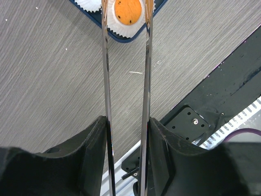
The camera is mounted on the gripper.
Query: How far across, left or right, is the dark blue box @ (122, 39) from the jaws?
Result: Left 0.6cm.
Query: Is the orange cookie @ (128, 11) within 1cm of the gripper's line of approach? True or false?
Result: False.
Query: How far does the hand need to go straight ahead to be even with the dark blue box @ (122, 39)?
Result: ~12.0cm.
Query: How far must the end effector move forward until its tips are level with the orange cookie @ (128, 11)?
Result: ~17.5cm.
